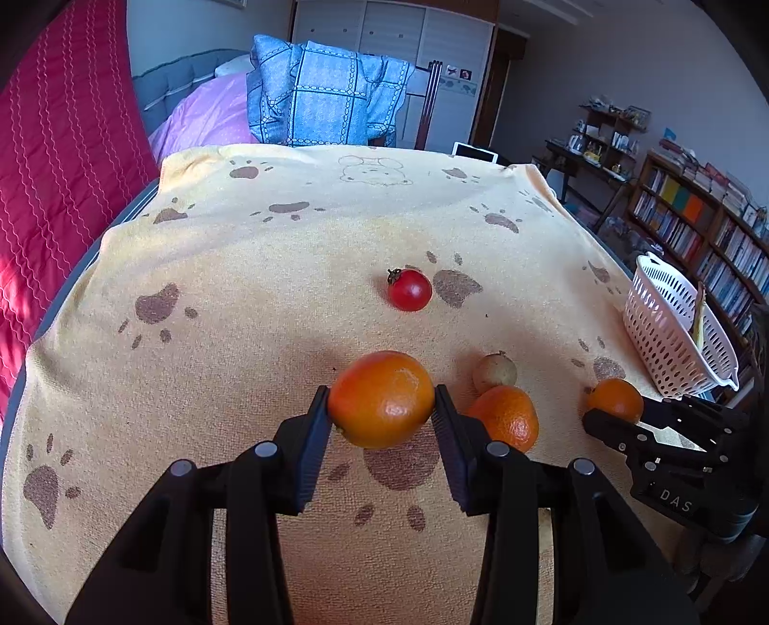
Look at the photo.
[request] For a two-finger grasp, how wide is the cherry tomato near 409,289?
[reply] 0.030 meters.
[request] Which has more distance from the camera: the blue pillow near 327,96 or the cherry tomato near 409,289?
[reply] The blue pillow.
[request] what depth is the towel-covered tabletop near 269,269 at
[reply] 0.207 meters.
